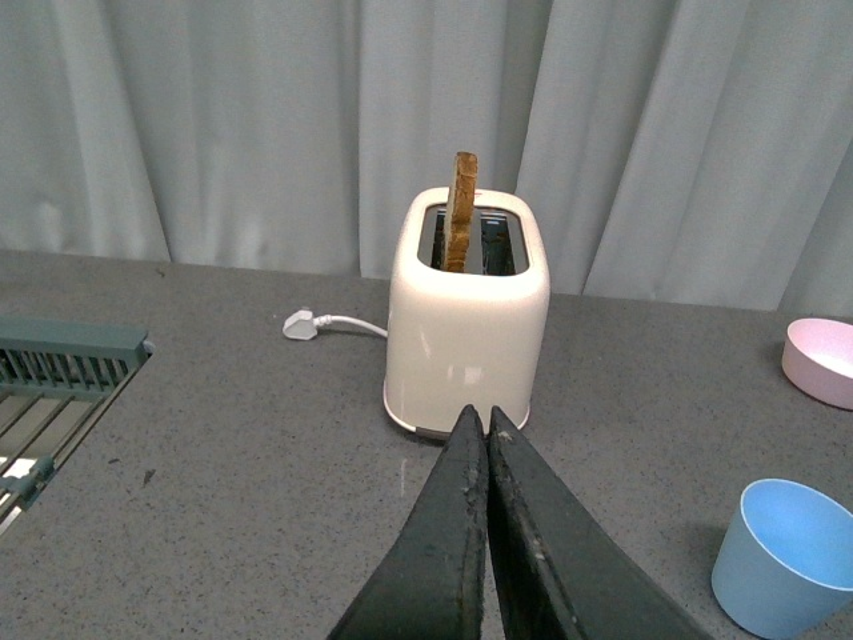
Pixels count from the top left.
Determine the left-right offset of the blue cup from the fingertips.
0.197 m right

Would the gripper still be short of the blue cup after advancing 0.05 m in the direction it points? Answer yes or no.
yes

